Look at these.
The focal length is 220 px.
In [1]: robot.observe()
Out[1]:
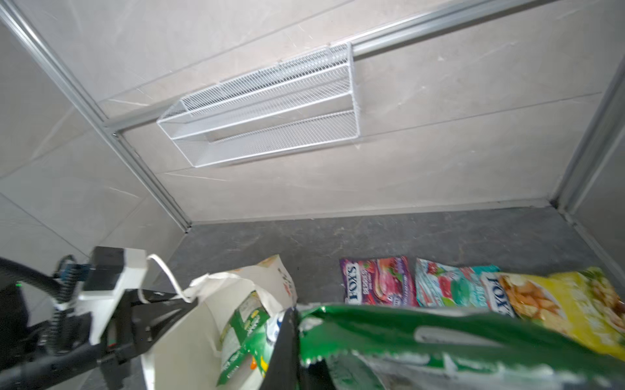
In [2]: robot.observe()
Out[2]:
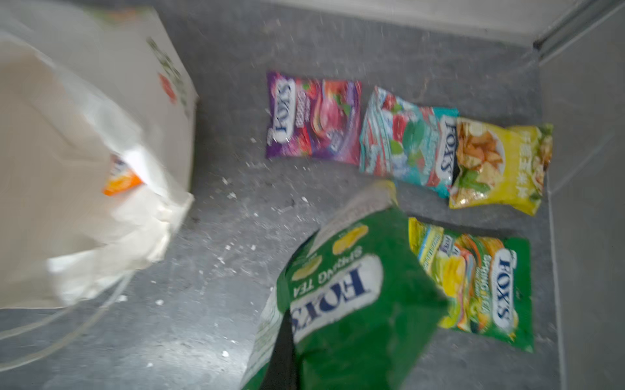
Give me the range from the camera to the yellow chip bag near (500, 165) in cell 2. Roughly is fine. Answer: 31 cm, roughly.
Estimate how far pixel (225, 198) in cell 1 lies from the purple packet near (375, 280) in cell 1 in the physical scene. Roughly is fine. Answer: approx 57 cm
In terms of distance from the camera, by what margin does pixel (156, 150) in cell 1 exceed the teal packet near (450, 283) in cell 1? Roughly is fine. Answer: Looks like 31 cm.
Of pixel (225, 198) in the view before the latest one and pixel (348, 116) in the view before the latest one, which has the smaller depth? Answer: Pretty sure it's pixel (348, 116) in the view before the latest one.
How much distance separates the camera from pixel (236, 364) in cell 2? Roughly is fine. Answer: It's 29 cm away.
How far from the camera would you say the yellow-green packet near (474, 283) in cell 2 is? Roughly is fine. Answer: That's 30 cm.
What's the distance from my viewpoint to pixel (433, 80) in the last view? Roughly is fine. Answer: 39 cm.
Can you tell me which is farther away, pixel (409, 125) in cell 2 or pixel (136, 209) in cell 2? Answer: My answer is pixel (409, 125) in cell 2.
